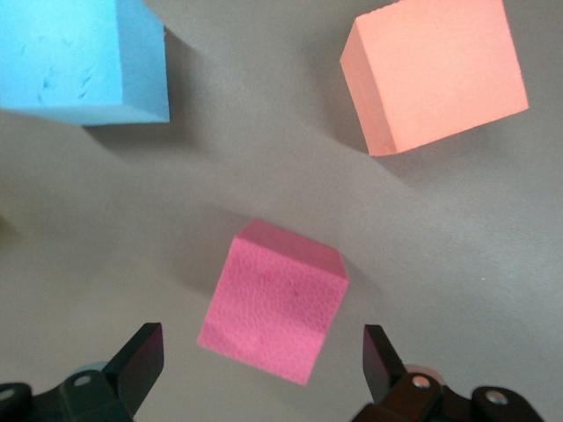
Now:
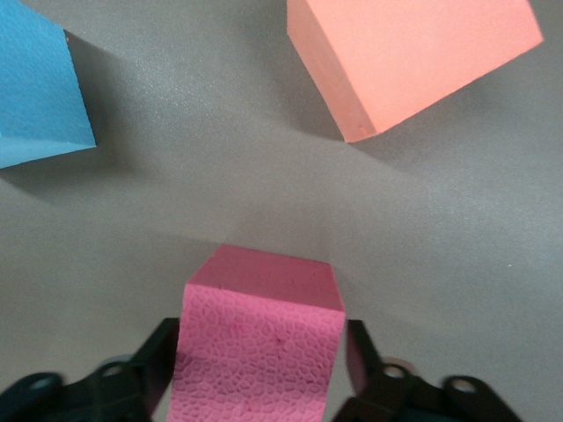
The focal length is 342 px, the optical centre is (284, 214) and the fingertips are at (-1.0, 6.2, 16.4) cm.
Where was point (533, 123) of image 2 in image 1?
[521, 167]
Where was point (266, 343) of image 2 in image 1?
[285, 293]
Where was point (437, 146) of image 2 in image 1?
[442, 172]
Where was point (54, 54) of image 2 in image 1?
[155, 44]
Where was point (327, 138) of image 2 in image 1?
[355, 149]
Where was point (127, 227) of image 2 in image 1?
[181, 191]
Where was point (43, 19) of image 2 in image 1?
[153, 16]
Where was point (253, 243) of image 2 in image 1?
[280, 223]
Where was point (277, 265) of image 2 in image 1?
[298, 241]
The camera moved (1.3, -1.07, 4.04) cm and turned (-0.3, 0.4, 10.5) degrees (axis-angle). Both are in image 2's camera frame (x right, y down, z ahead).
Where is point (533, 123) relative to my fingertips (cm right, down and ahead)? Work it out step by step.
In image 1: (521, 167)
Lens distortion: small
Corrected for the turn = (521, 167) rotated by (0.3, -0.4, -10.5) degrees = (505, 123)
Disparity in x = 505 - 533 = -28 px
Pixels from centre = 505 - 284 = 221 px
Depth = (focal length · move right - pixels from centre · move ahead) / disparity = (342 · 1.3 - 221 · 4.04) / (-28) = (444.6 - 892.84) / (-28) = -448.24 / (-28) = 16.0 cm
Right of the camera ≈ 11.8 cm
Down from the camera ≈ -4.3 cm
Offset = (right, down, depth) - fingertips = (11.8, -4.3, 16.0) - (-1.0, 6.2, 16.4) = (12.8, -10.5, -0.4) cm
Is that point where the fingertips would close? no
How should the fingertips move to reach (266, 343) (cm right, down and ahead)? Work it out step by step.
In image 1: (285, 293)
Lens distortion: small
Corrected for the turn = (285, 293) rotated by (0.3, -0.4, -10.5) degrees = (297, 290)
Disparity in y = 290 - 343 = -53 px
Pixels from centre = 290 - 214 = 76 px
Depth = (focal length · move down - pixels from centre · move ahead) / disparity = (342 · (-1.07) - 76 · 4.04) / (-53) = (-365.94 - 307.04) / (-53) = -672.98 / (-53) = 12.7 cm
Right of the camera = (x - centre x) · depth / focal length = (266 - 284) · 12.7 / 342 = -0.7 cm
Down from the camera = (y - centre y) · depth / focal length = (343 - 214) · 12.7 / 342 = 4.8 cm
Offset = (right, down, depth) - fingertips = (-0.7, 4.8, 12.7) - (-1.0, 6.2, 16.4) = (0.3, -1.4, -3.7) cm
Is that point where the fingertips would close? maybe
